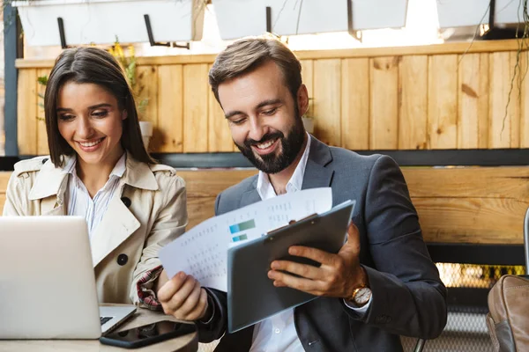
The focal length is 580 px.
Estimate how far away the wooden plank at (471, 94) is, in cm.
234.6
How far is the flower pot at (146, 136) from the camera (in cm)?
256.7
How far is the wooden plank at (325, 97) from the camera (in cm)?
249.6
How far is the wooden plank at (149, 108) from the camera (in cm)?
267.2
